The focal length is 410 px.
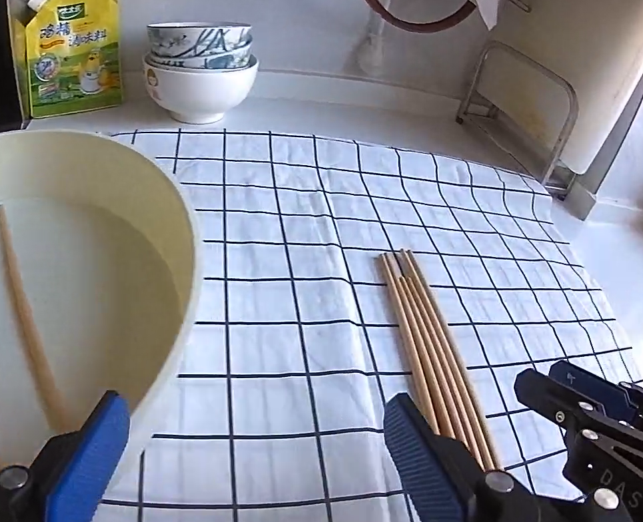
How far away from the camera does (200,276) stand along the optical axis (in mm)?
168

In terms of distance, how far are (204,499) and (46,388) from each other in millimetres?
98

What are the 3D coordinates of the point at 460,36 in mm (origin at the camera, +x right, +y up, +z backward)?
(233, 356, -556)

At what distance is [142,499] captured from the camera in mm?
159

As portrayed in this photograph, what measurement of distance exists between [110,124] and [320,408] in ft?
1.31

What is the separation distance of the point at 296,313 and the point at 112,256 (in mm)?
128

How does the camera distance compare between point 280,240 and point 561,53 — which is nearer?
point 280,240

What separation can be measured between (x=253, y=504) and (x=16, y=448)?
0.12 meters

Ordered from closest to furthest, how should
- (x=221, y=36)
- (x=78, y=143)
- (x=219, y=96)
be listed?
1. (x=78, y=143)
2. (x=221, y=36)
3. (x=219, y=96)

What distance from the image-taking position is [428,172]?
0.45 meters

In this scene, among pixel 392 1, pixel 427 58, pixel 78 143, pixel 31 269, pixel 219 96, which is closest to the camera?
pixel 31 269

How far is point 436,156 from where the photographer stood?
0.45 m

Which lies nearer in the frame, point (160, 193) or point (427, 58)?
point (160, 193)

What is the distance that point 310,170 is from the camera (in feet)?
1.33

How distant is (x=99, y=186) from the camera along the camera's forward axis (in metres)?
0.26

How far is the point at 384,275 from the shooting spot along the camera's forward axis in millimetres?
318

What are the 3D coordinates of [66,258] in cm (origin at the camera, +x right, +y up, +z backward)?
(-16.4, 0.4, -22.8)

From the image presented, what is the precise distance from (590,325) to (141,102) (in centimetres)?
58.4

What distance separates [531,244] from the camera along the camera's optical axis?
1.352 ft

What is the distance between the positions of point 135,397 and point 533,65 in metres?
0.61

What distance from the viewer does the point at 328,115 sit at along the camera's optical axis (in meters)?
0.54

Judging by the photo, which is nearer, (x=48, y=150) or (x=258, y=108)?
(x=48, y=150)

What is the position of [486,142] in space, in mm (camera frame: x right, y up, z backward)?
(269, 192, -603)
